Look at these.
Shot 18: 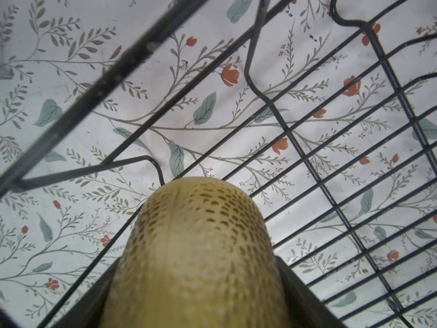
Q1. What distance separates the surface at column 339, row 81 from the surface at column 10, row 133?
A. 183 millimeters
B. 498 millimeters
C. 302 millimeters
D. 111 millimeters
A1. C.

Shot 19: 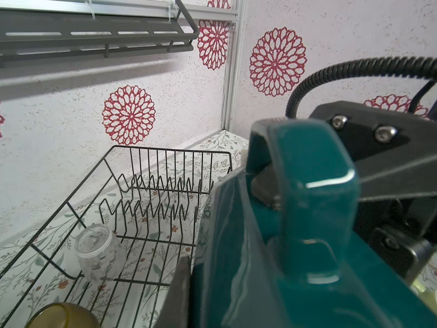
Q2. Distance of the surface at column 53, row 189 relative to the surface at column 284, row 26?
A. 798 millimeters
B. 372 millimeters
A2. A.

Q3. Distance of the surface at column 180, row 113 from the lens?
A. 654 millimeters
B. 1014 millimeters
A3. A.

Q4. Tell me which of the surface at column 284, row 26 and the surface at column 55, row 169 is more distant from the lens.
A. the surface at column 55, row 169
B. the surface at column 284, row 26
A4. B.

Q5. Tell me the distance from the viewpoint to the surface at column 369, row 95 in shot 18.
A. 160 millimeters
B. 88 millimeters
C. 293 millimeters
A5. A.

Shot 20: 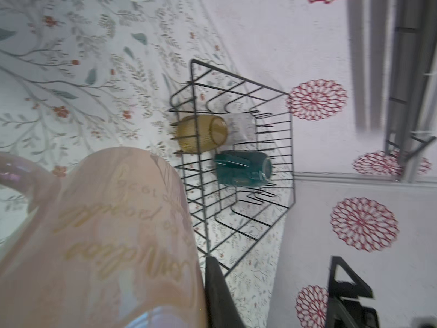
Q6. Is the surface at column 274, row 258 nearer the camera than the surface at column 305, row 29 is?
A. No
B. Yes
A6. A.

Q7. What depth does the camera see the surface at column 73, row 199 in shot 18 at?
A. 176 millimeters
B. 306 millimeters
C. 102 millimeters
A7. A.

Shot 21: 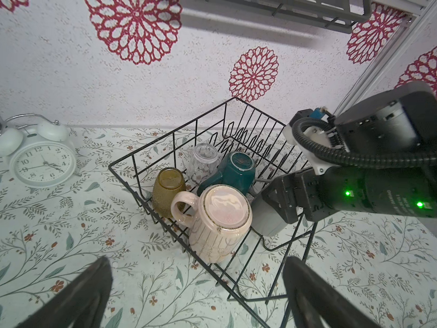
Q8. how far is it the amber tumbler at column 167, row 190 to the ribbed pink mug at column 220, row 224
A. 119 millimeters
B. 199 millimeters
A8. A.

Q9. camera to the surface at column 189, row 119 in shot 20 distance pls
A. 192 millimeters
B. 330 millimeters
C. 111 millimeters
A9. B.

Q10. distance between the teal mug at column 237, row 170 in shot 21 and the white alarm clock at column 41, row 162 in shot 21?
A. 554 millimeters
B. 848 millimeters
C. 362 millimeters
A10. C.

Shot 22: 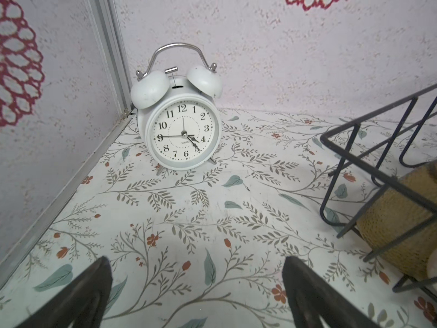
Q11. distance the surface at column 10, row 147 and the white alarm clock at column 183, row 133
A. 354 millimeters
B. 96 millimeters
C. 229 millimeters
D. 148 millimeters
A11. C.

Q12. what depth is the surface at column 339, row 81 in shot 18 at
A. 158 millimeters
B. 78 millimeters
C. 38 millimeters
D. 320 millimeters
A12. A.

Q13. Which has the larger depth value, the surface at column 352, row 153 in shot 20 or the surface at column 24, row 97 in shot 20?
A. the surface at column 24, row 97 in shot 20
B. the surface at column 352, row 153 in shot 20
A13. B.

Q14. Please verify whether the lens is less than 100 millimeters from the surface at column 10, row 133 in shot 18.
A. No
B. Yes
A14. A.

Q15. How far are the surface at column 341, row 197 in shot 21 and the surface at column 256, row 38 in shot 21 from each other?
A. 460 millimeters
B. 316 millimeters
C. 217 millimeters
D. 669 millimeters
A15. A.

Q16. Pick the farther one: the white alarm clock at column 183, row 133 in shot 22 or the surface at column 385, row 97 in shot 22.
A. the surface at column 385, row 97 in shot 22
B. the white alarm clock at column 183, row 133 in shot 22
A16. A.

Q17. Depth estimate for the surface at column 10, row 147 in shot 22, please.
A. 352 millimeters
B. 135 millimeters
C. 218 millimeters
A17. C.

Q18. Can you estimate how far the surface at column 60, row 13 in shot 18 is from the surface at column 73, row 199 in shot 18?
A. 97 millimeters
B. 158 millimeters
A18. B.

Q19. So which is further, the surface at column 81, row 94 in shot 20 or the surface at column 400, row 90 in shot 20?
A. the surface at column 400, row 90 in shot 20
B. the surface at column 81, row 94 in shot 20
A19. A.

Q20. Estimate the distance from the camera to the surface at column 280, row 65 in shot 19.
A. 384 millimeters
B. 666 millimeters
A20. B.

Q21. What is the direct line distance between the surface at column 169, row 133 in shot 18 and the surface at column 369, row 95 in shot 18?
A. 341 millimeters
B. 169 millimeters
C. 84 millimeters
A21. B.

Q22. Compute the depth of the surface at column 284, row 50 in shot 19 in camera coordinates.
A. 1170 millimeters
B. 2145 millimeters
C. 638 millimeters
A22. C.

